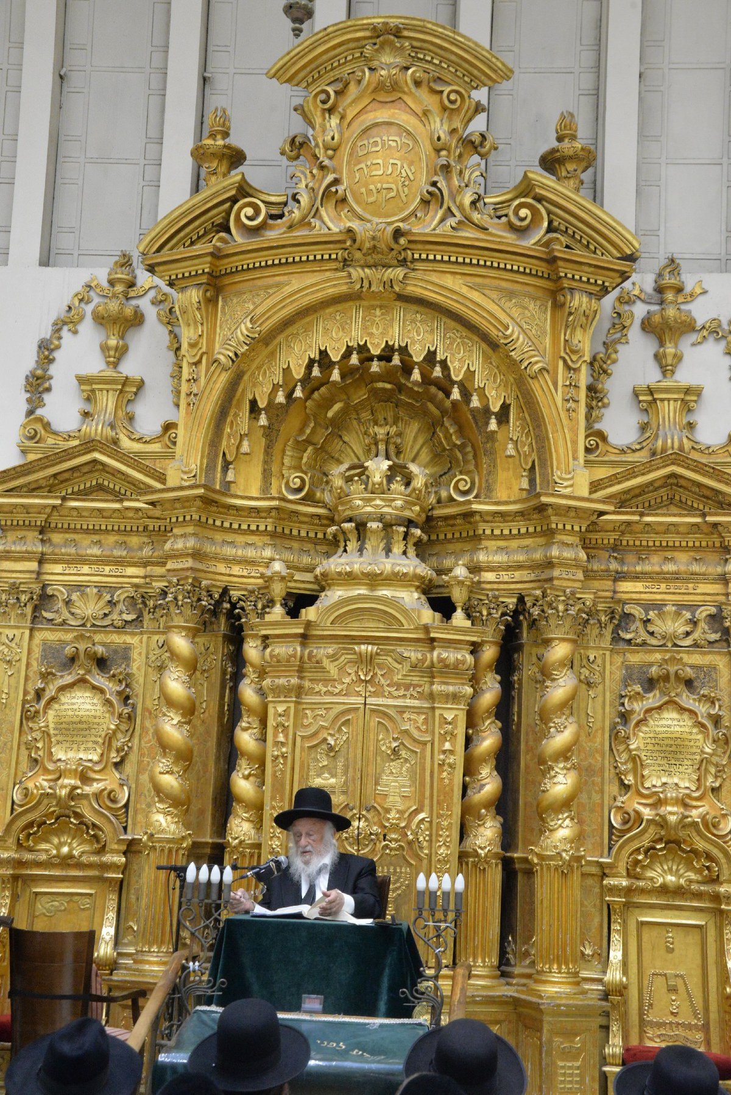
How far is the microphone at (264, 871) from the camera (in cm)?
817.6
